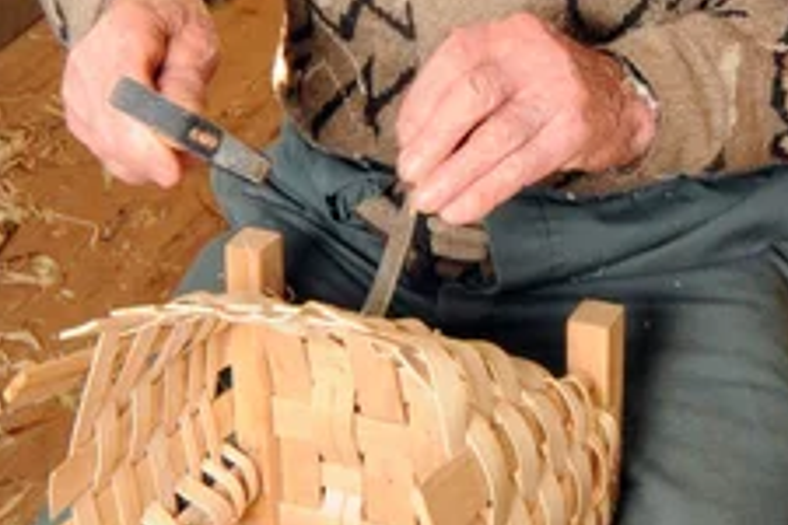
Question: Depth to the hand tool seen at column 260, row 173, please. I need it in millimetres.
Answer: Looks like 1800 millimetres.

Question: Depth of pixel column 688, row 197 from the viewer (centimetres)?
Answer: Pixel column 688, row 197 sits about 200.2 centimetres away.

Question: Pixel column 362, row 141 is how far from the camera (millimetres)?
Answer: Estimated at 2012 millimetres.

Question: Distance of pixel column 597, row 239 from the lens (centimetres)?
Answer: Around 199.2 centimetres.

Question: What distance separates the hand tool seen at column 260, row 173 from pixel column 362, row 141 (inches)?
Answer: Close to 8.8 inches.

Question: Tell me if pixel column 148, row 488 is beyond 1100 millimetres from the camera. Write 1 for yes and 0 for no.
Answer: 1

